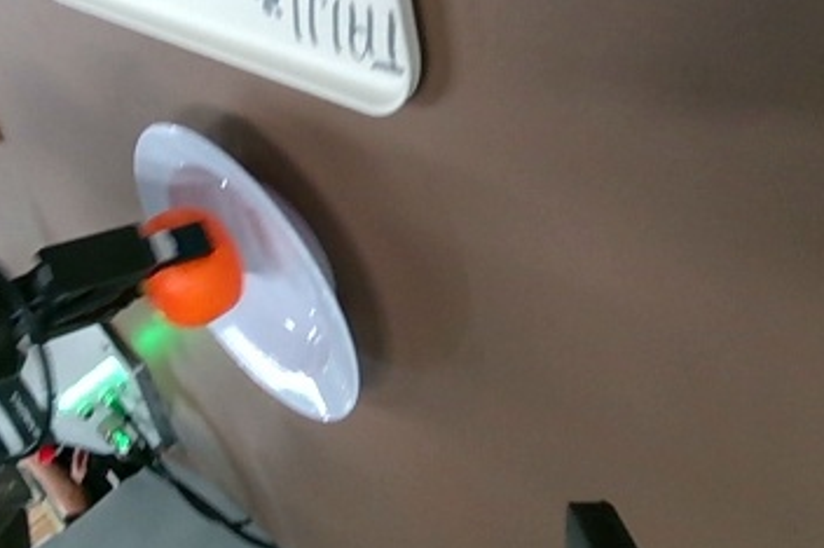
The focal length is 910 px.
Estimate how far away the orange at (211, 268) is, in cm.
56.3
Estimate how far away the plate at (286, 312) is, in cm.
57.2
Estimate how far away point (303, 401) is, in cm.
60.8
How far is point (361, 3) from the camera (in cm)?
38.9
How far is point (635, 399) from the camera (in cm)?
39.2
